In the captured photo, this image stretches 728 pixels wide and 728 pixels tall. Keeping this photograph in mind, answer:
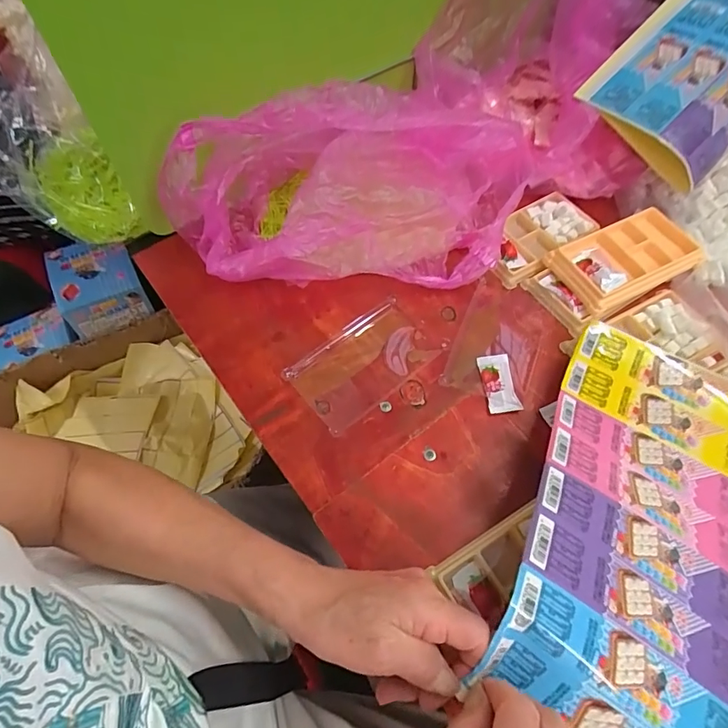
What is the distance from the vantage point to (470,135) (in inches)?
18.00

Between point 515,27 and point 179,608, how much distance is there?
27.92 inches

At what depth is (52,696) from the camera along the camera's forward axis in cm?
18.7

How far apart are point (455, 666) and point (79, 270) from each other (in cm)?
93.1

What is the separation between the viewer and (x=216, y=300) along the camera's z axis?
0.484 meters

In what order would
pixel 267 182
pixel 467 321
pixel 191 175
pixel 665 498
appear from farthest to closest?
pixel 267 182 → pixel 467 321 → pixel 191 175 → pixel 665 498

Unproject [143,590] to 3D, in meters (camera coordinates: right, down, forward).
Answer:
(-0.162, 0.166, 0.334)

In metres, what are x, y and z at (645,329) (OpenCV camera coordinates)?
(0.273, -0.034, 0.443)

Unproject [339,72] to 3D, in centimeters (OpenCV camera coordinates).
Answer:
(-2.5, -29.7, 46.4)

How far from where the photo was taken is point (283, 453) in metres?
0.392

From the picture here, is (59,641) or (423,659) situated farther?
(423,659)

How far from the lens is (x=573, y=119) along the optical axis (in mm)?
486

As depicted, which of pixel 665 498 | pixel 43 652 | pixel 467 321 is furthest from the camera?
pixel 467 321

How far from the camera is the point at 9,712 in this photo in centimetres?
17.5

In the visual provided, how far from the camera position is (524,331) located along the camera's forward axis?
0.453 metres

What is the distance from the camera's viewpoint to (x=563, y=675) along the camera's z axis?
259 mm

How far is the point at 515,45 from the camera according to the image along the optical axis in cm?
56.7

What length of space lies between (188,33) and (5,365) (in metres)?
0.878

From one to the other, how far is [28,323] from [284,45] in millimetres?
938

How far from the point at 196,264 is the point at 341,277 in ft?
0.548

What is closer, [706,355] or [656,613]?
[656,613]

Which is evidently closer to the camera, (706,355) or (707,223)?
(706,355)

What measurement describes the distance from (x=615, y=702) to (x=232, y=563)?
235 mm
